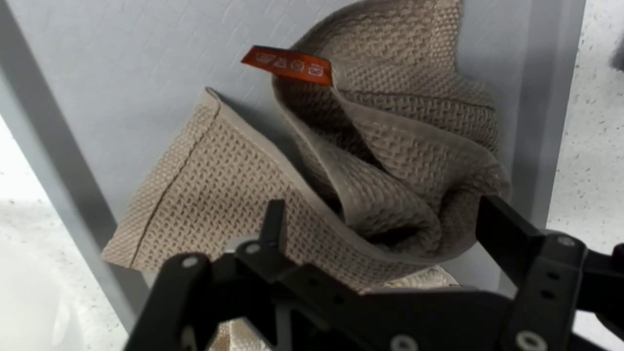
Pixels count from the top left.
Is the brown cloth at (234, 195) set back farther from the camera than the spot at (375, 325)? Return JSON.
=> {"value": true}
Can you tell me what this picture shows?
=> A black gripper hovers over a crumpled brown textured cloth with an orange tag, lying in a grey tray on a speckled white surface.
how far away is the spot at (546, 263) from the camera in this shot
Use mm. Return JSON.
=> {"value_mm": 95}
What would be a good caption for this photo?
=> A robot gripper reaches toward a rumpled brown cloth in a grey tray.
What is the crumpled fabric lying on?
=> It is lying in a grey tray.
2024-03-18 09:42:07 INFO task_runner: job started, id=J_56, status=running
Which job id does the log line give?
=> The job id is J_56.
